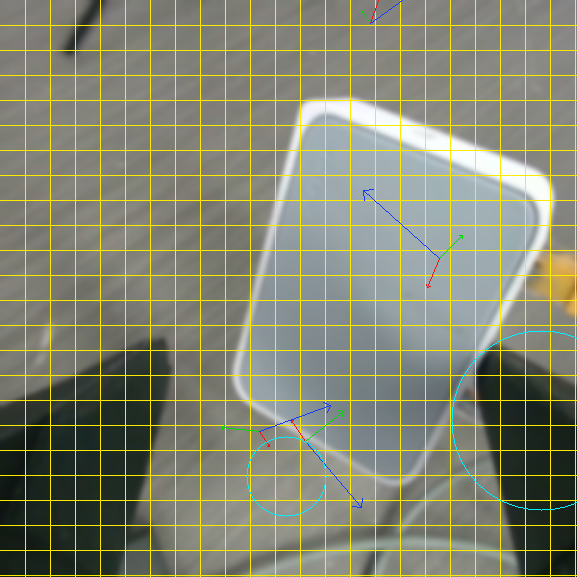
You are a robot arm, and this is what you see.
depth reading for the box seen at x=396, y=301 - 13.7 cm
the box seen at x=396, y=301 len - 9.8 cm
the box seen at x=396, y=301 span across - 6.6 cm
